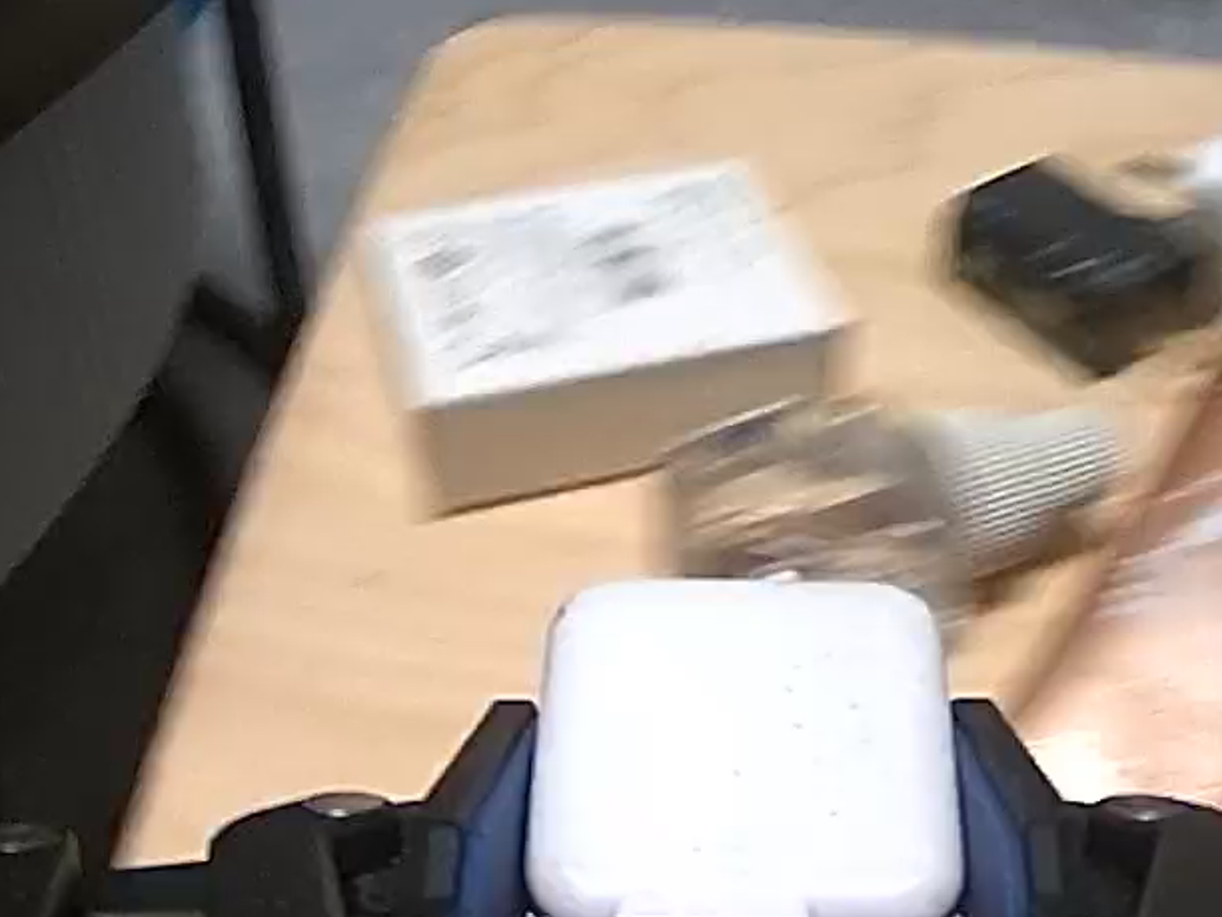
With the gripper fingers opening to 15 centimeters, is the white adapter box at pixel (576, 328) too wide to fit between them? Reply YES or NO.
NO.
Looking through the camera, how would the white plug-in holder at pixel (743, 798) have to move, left/right, up/down and forward/back, to end up at the white adapter box at pixel (576, 328)? In cm, please. Positive means right and down and forward.
-3.0, -4.9, 12.7
